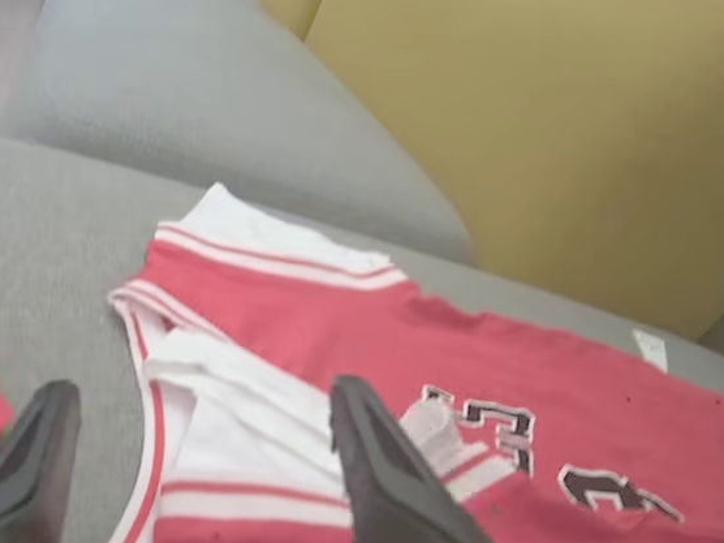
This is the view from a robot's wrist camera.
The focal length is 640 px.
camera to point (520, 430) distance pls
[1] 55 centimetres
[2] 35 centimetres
2
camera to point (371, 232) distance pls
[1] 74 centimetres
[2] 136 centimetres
1
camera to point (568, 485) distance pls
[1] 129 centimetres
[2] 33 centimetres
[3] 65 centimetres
2
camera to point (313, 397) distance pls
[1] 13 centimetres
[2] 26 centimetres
2
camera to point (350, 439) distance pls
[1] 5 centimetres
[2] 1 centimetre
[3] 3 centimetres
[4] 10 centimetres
4
